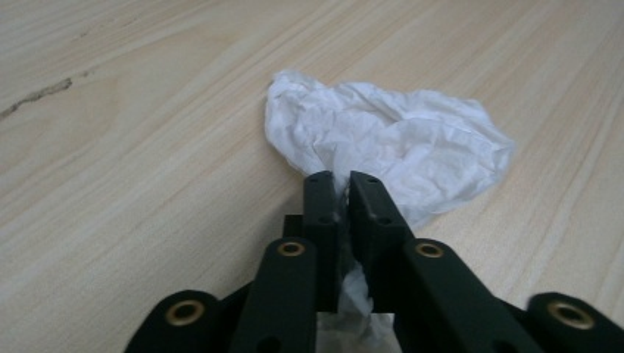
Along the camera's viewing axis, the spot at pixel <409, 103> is 12 cm out.
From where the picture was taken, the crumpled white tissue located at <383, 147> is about 11 cm away.
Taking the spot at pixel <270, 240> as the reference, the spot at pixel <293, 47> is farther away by 4 cm.
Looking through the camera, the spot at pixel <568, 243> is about 12 cm away.
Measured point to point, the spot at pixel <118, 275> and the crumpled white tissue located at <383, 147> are 10 cm apart.
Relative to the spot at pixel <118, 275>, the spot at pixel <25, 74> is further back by 3 cm.
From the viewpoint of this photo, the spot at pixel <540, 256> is 11 cm away.
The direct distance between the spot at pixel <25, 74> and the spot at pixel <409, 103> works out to 16 cm.
